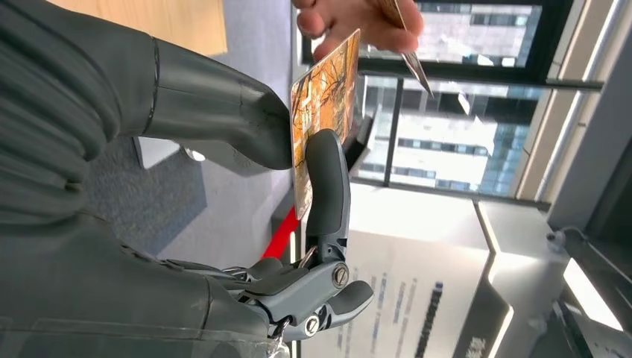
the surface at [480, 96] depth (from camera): 322 cm
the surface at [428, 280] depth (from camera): 252 cm
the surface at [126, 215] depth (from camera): 143 cm
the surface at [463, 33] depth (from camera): 307 cm
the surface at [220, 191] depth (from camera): 216 cm
